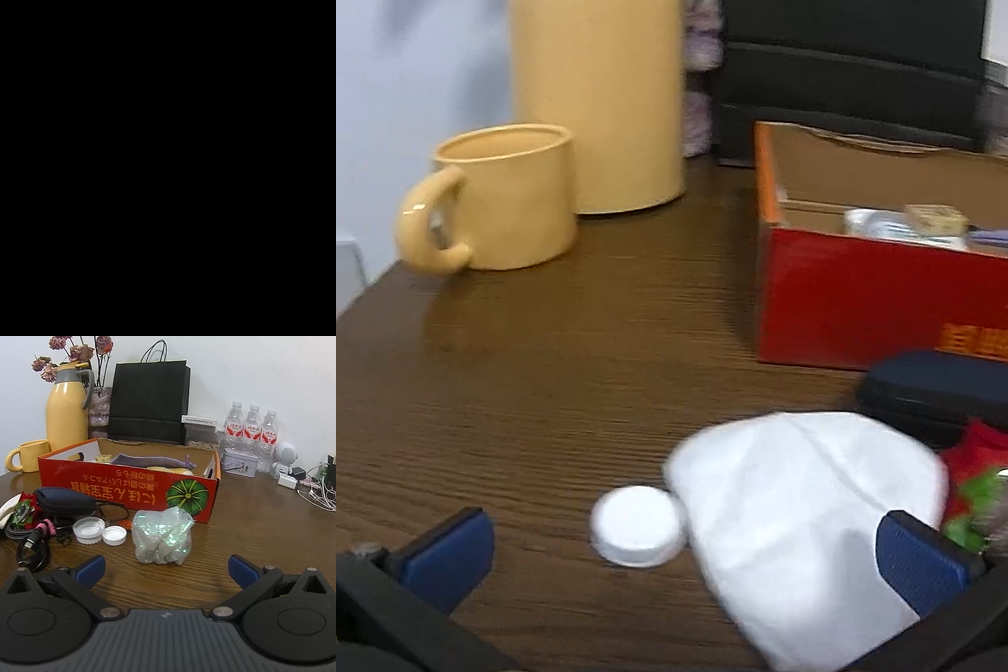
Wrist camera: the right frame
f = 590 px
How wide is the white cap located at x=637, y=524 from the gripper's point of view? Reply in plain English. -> 3.3 cm wide.
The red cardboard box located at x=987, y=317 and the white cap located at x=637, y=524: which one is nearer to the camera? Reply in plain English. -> The nearer one is the white cap.
